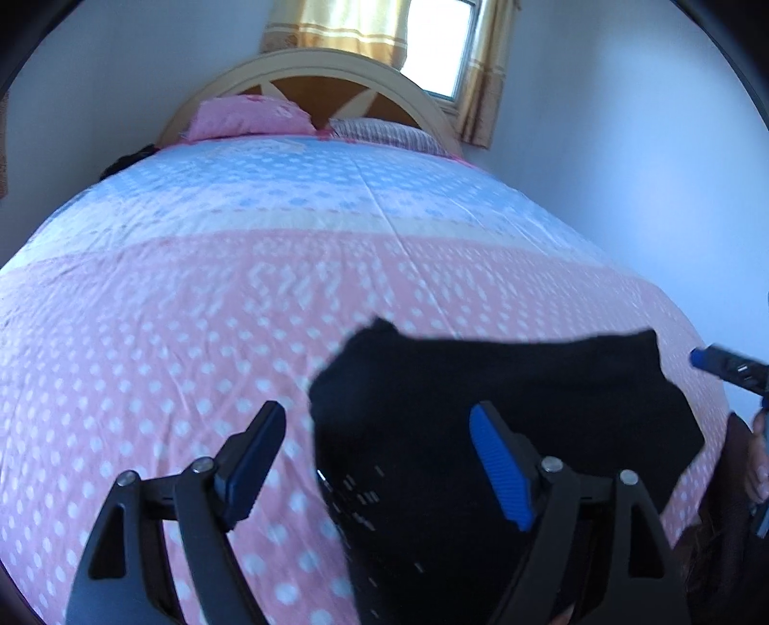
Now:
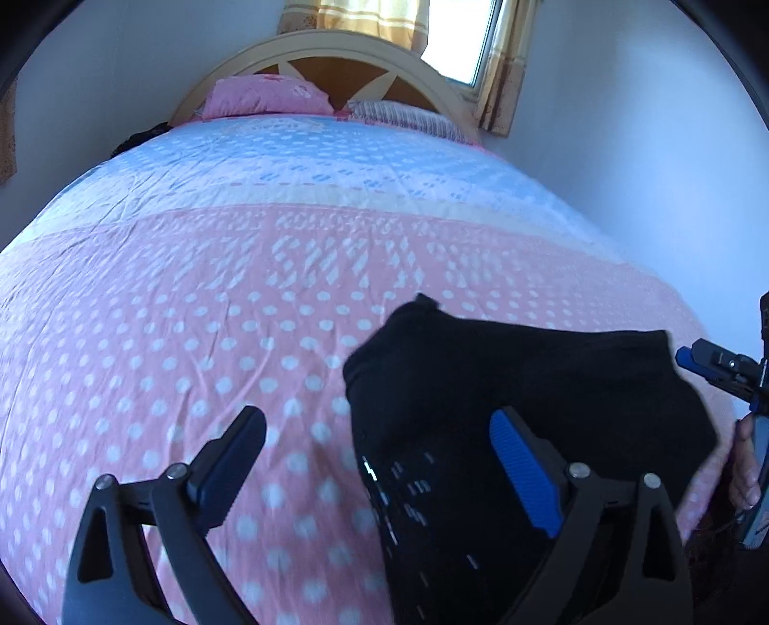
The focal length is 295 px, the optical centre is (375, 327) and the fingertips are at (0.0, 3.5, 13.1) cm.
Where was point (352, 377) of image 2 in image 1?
[315, 397]
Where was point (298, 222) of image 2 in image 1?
[274, 248]
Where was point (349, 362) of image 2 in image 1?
[315, 383]
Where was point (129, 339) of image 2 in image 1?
[118, 364]
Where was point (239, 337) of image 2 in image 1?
[217, 361]
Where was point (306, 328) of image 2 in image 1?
[279, 352]
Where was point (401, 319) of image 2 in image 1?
[359, 342]
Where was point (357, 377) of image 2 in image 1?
[320, 397]
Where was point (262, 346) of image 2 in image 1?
[238, 369]
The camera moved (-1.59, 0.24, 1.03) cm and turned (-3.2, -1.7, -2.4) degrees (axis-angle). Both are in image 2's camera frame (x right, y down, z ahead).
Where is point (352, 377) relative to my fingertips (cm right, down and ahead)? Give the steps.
In image 1: (315, 397)
Lens distortion: small
Corrected for the turn = (315, 397) rotated by (3.2, 1.7, 2.4) degrees = (322, 377)
Parallax in x = 322 - 352 = -30 px
Pixels from centre = 322 - 375 = -53 px
Depth = (focal length · move right - pixels from centre · move ahead) / parallax = (295 · (-1.59) - (-53) · 1.03) / (-30) = (-469.05 - (-54.59)) / (-30) = -414.46 / (-30) = 13.8 cm
Right of the camera = (x - centre x) · depth / focal length = (352 - 375) · 13.8 / 295 = -1.1 cm
Down from the camera = (y - centre y) · depth / focal length = (377 - 327) · 13.8 / 295 = 2.3 cm
From the fingertips = (right, down, depth) - fingertips = (-1.1, 2.3, 13.8) - (0.0, 3.5, 13.1) = (-1.1, -1.2, 0.7) cm
Is that point where the fingertips would close? maybe
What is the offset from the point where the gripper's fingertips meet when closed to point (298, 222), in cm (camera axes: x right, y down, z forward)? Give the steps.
In image 1: (274, 248)
Lens distortion: too large to triangulate
Depth ≈ 27.8 cm
Right of the camera ≈ -7.8 cm
Down from the camera ≈ -10.6 cm
From the fingertips = (right, down, depth) - fingertips = (-7.8, -10.6, 27.8) - (0.0, 3.5, 13.1) = (-7.8, -14.1, 14.7) cm
Is that point where the fingertips would close? no
